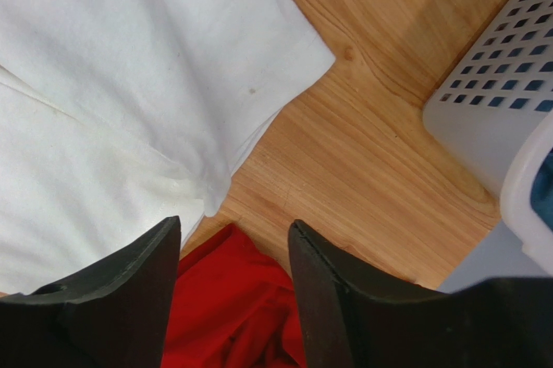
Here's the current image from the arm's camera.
<question>are your jaws right of the basket at column 497, row 115?</question>
<answer>No.</answer>
<question>Measured from the camera's view, what's the offset of the basket at column 497, row 115 from the white cloth at column 94, row 104 in left/right, up/down and forward/back?</question>
<answer>Right 21.5cm, down 0.6cm and back 0.4cm.</answer>
